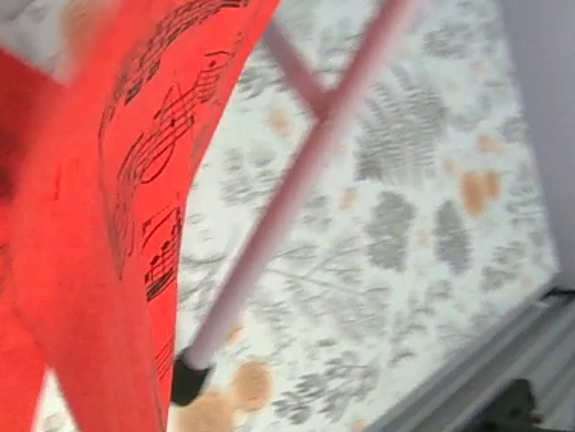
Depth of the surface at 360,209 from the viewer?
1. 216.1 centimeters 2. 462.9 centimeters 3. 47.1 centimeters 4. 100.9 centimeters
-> 3.
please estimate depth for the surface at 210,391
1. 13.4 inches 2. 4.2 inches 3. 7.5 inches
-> 1.
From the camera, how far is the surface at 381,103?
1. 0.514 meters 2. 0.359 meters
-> 1.
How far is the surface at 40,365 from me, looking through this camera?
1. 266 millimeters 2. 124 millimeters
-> 1.
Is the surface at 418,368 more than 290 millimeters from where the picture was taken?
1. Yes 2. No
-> 1.
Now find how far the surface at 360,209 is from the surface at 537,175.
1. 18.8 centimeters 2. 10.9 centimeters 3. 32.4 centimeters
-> 3.
